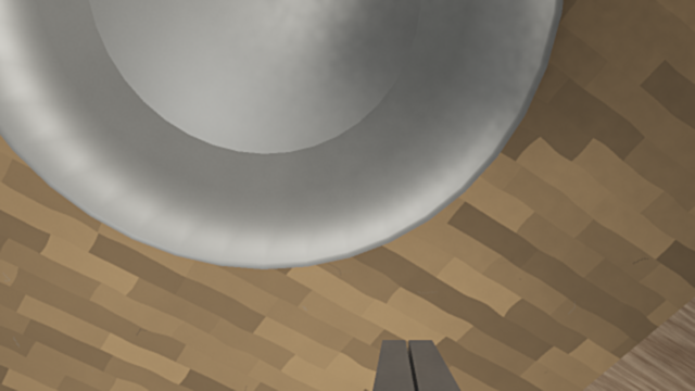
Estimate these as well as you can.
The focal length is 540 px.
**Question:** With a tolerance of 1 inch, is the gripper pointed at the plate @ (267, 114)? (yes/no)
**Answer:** No.

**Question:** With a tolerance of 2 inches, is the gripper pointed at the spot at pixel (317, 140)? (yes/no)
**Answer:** Yes.

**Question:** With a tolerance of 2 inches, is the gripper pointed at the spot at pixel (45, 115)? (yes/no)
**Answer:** No.

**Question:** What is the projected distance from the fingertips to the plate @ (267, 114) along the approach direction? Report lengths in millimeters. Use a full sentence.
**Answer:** In the pointing direction, the distance still to close between the jaws and the plate @ (267, 114) is 131 millimeters.

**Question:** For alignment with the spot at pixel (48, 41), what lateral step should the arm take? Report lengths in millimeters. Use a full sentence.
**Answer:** The left/right gap between the gripper fingers and the spot at pixel (48, 41) measures 123 millimeters to the left.

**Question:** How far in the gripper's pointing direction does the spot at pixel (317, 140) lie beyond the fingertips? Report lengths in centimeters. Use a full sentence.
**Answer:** The approach-axis offset between the TCP and the spot at pixel (317, 140) is 13.2 centimeters.

